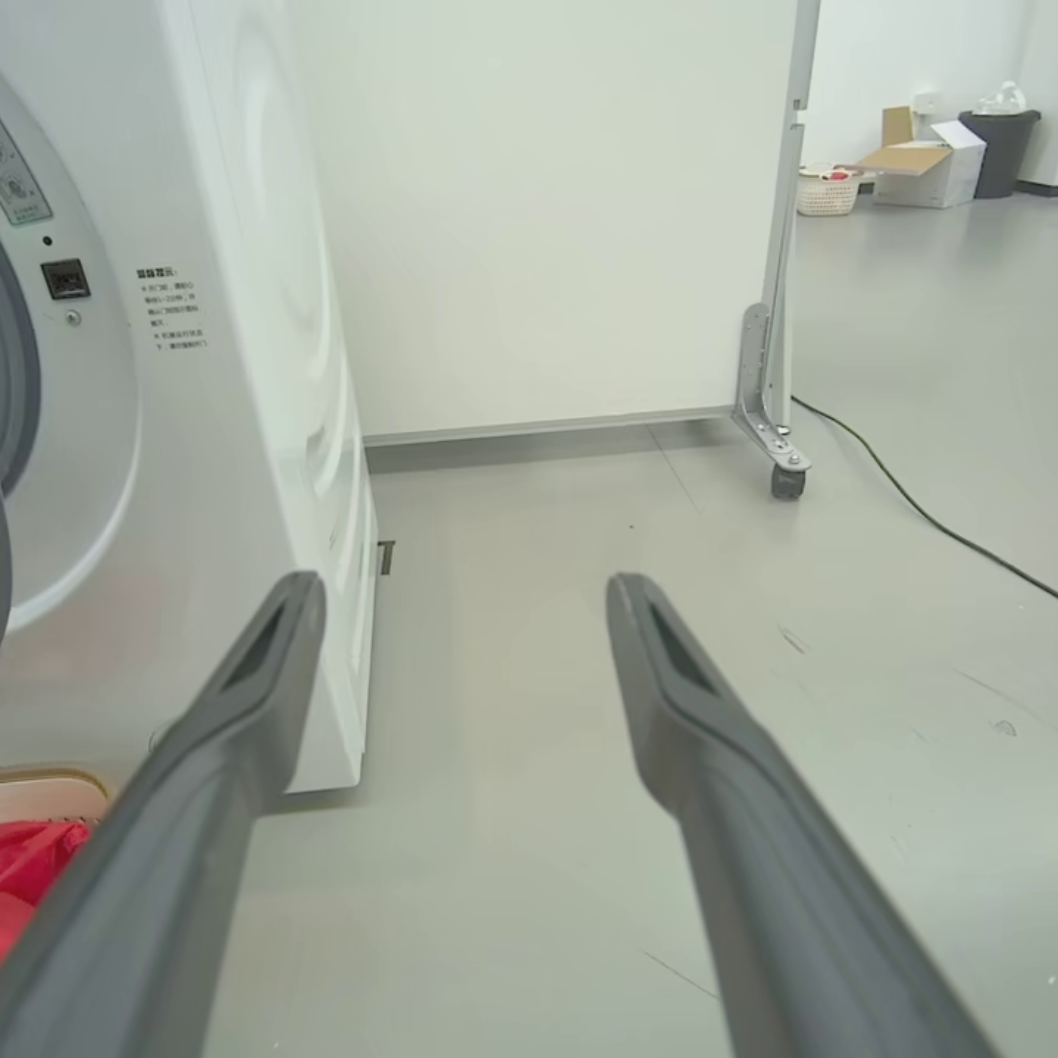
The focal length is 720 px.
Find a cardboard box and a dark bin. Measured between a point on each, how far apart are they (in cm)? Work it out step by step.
Cardboard box: pixel (930, 166), depth: about 247.2 cm
Dark bin: pixel (1002, 130), depth: about 241.9 cm
Offset across the image: about 26.5 cm
Depth offset = 247.2 - 241.9 = 5.3 cm
Total distance = sqrt(offset across the image^2 + depth offset^2) = sqrt(26.5^2 + 5.3^2) = 27.0 cm
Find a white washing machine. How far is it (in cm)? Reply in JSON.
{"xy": [81, 332], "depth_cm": 41.7}
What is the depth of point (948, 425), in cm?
112.9
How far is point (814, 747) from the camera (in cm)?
64.6
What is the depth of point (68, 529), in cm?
48.7
